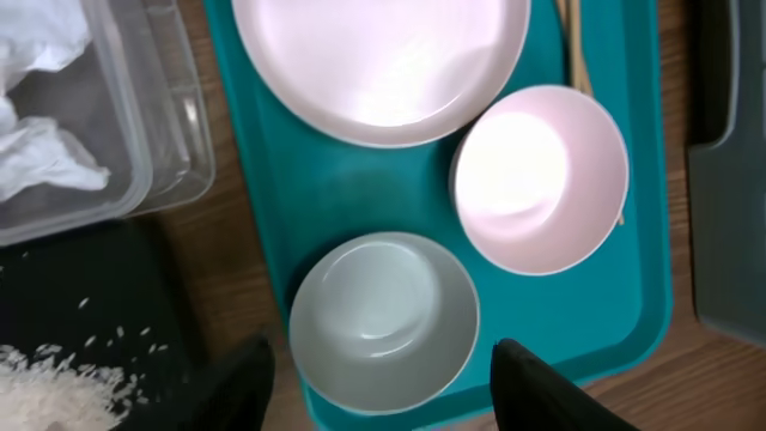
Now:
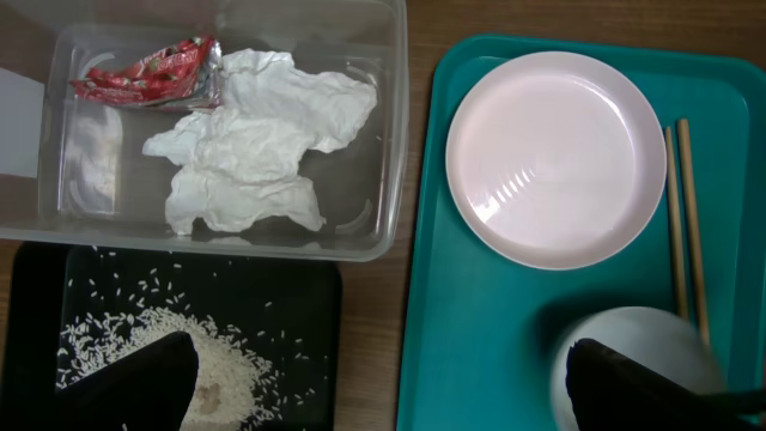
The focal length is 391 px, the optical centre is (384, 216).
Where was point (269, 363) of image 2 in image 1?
[119, 370]
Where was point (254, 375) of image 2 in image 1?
[104, 392]
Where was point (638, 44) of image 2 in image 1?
out of view
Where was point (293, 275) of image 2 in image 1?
[102, 256]
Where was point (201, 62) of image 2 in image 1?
out of view
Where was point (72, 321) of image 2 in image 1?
out of view
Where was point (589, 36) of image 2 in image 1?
out of view
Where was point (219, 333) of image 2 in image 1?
[31, 361]
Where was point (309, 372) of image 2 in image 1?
[175, 362]
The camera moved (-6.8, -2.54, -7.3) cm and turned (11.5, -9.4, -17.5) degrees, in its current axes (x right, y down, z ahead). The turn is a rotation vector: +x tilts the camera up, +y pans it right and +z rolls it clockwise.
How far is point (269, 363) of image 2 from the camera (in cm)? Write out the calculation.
Match in image 1: (119, 370)
Lens distortion: small
Without the rotation = (119, 370) rotated by (-11.5, 9.4, 17.5) degrees = (144, 367)
Shift in x = 144 - 269 = -125 px
Pixels from centre = 144 - 384 = -240 px
Depth = (focal length · move right - pixels from centre · move ahead) / shift = (391 · (-6.8) - (-240) · (-7.3)) / (-125) = (-2658.8 - 1752) / (-125) = -4410.8 / (-125) = 35.3 cm
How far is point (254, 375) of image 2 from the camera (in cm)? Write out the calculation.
Match in image 1: (104, 392)
Lens distortion: small
Without the rotation = (104, 392) rotated by (-11.5, 9.4, 17.5) degrees = (123, 383)
Shift in x = 123 - 254 = -131 px
Pixels from centre = 123 - 384 = -261 px
Depth = (focal length · move right - pixels from centre · move ahead) / shift = (391 · (-6.8) - (-261) · (-7.3)) / (-131) = (-2658.8 - 1905.3) / (-131) = -4564.1 / (-131) = 34.8 cm
